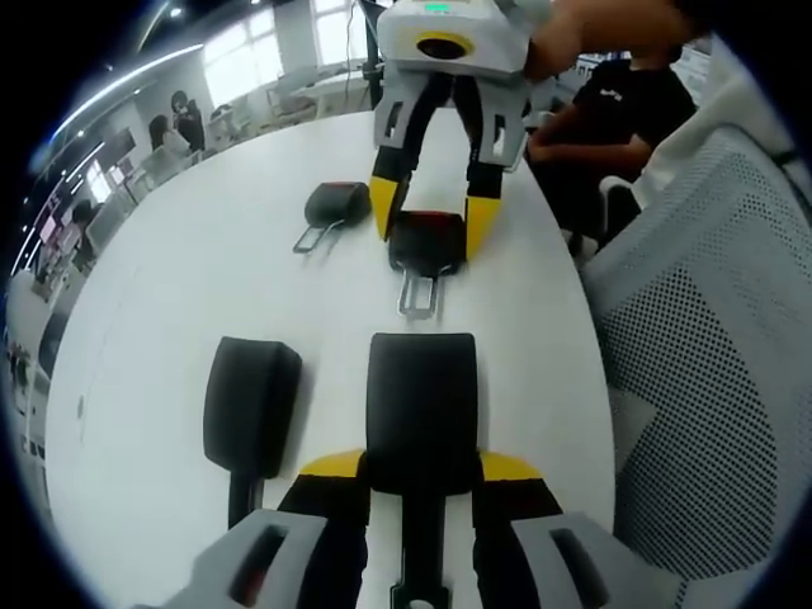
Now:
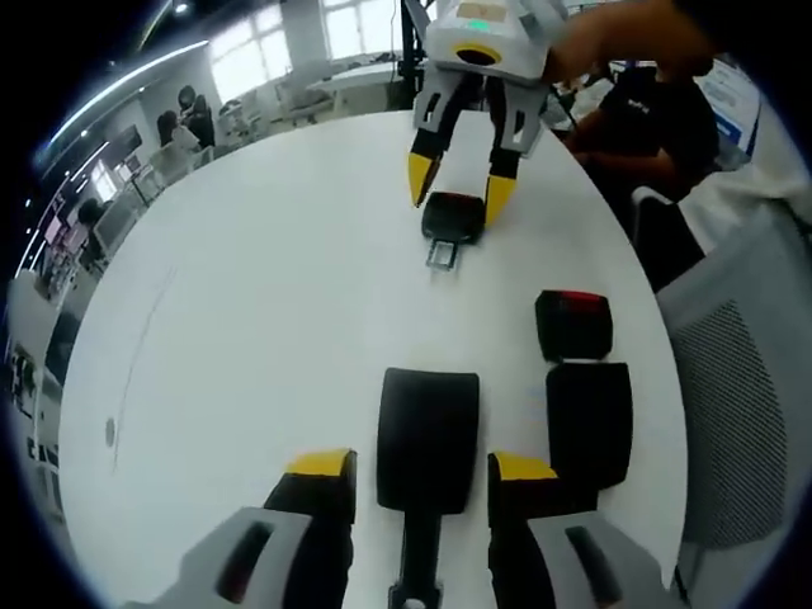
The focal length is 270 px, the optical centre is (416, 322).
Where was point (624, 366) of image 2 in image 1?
[473, 338]
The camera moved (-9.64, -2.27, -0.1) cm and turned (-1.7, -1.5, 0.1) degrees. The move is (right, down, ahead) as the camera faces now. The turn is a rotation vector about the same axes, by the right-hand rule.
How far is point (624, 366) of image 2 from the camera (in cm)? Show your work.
Same point in image 1: (473, 338)
Lens distortion: too large to triangulate
Estimated depth ≈ 12.7 cm
